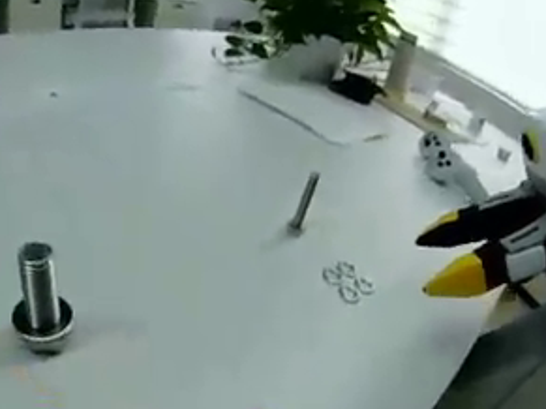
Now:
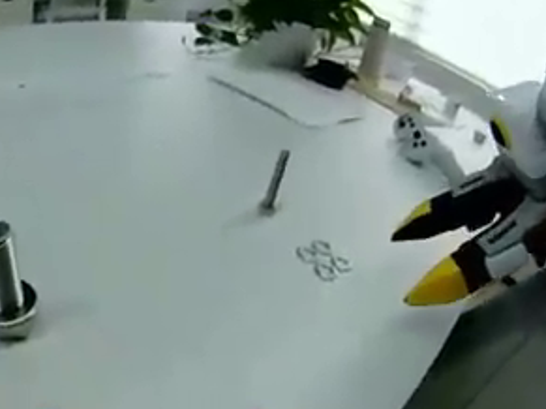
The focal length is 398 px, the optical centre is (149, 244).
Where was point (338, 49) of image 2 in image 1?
[366, 63]
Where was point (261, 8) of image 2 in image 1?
[290, 21]
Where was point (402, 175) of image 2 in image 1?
[426, 194]
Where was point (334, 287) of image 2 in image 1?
[358, 310]
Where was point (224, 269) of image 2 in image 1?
[252, 288]
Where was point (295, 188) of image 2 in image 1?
[322, 208]
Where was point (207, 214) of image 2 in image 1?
[236, 233]
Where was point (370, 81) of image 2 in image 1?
[396, 95]
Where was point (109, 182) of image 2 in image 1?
[141, 198]
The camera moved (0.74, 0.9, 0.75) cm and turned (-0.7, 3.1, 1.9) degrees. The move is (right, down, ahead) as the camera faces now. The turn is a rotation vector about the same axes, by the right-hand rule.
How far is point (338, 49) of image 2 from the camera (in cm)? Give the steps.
Same point in image 1: (366, 63)
Lens distortion: too large to triangulate
Depth by eye ≈ 99.3 cm
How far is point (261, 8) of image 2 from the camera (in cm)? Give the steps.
Same point in image 1: (290, 21)
Lens distortion: too large to triangulate
Depth by eye ≈ 81.1 cm
